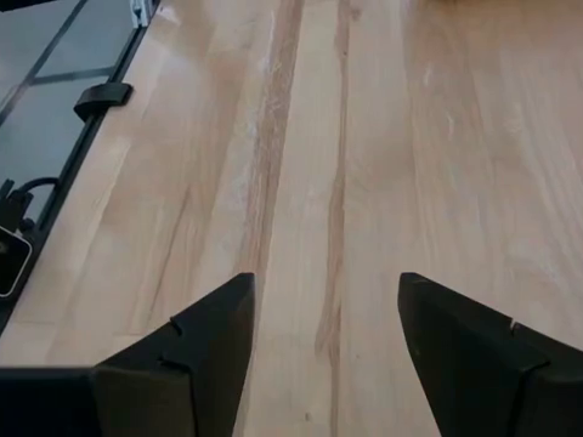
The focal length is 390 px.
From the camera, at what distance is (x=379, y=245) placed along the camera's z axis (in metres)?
0.238

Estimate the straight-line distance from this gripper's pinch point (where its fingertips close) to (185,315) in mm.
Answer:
44

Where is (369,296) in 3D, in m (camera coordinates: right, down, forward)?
(0.044, 0.044, 0.222)

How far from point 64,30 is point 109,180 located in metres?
2.541

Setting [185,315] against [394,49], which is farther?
[394,49]

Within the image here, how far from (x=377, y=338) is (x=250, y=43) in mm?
301

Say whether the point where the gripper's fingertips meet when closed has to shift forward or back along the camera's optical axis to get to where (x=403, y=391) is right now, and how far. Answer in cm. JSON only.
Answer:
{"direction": "forward", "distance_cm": 8.4}

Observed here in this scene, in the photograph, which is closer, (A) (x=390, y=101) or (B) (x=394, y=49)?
(A) (x=390, y=101)

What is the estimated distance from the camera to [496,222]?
22.9 cm

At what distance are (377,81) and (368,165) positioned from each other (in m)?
0.085

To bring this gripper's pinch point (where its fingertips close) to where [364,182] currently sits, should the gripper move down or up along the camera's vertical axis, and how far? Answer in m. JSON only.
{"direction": "up", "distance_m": 0.043}

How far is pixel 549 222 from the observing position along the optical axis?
0.729 feet

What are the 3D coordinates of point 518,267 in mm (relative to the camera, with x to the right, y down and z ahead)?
(122, 27, 213)

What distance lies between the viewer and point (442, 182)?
0.251 m

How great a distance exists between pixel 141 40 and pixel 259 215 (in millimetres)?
290

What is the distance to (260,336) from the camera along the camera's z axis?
223 mm

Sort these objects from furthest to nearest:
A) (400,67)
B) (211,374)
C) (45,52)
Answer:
(45,52)
(400,67)
(211,374)

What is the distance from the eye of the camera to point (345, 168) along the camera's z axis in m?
0.274

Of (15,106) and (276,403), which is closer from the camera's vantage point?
(276,403)

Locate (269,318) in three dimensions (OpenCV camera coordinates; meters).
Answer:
(-0.013, 0.058, 0.228)

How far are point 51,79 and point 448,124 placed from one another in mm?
2303

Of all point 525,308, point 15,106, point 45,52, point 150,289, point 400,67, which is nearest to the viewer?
point 525,308

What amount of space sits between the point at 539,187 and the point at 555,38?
0.142 m

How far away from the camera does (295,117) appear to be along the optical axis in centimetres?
31.2

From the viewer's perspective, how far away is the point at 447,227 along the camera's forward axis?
0.769 ft

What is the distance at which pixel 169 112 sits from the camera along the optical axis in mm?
351

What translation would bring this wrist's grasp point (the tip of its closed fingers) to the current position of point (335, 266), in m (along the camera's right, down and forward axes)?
(0.017, 0.010, 0.127)
